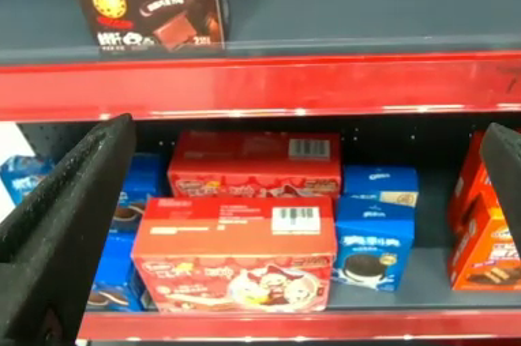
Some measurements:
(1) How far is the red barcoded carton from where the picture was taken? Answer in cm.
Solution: 50.1 centimetres
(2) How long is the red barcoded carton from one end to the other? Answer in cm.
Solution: 22.6 centimetres
